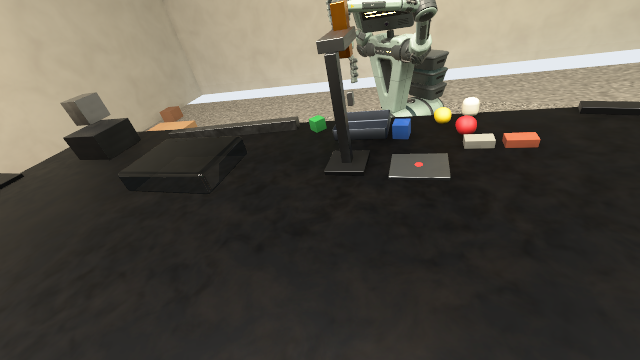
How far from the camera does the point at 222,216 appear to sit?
0.903m

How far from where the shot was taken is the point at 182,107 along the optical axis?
17.054ft

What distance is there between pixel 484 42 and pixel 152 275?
15.244 feet

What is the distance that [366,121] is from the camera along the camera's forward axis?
4.187 feet

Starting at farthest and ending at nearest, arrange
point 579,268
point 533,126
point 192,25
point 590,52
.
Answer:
point 192,25 → point 590,52 → point 533,126 → point 579,268

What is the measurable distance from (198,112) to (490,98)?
4.266m

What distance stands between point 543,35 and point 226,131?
4.345 meters

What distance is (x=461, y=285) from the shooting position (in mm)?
568

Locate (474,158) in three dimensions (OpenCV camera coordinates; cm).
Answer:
(49.6, -6.9, 90.5)

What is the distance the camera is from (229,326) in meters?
0.589

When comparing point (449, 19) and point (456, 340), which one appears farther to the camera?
point (449, 19)

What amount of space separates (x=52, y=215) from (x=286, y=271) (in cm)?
107.4

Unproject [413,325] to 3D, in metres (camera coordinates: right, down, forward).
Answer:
(0.173, 0.270, 0.522)

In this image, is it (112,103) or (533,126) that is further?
(112,103)

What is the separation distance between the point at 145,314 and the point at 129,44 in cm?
496.3

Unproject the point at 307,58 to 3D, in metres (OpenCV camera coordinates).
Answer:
(-0.207, -2.015, 4.670)

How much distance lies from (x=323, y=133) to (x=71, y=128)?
393.3 centimetres

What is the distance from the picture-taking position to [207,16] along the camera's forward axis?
15.494 feet

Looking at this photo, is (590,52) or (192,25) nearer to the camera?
(590,52)

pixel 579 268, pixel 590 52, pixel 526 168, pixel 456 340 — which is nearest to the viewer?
pixel 456 340

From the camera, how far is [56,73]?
11.182ft

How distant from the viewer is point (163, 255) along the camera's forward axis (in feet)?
2.640

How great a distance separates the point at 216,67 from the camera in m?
5.241
